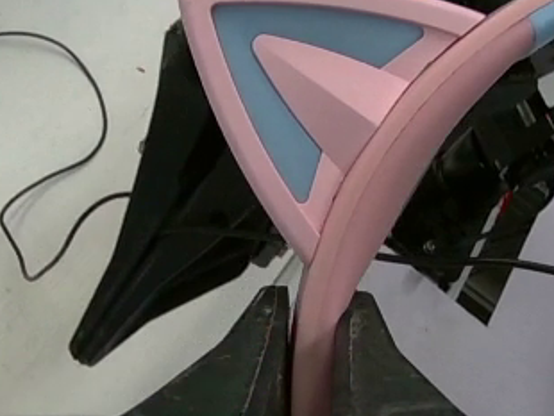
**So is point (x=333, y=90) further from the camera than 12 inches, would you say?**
no

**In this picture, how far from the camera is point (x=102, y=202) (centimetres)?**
Roughly 50.4 centimetres from the viewpoint.

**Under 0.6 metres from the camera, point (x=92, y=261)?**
yes

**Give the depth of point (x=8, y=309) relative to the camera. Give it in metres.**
About 0.453 metres.

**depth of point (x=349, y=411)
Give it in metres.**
It's 0.080 metres away.

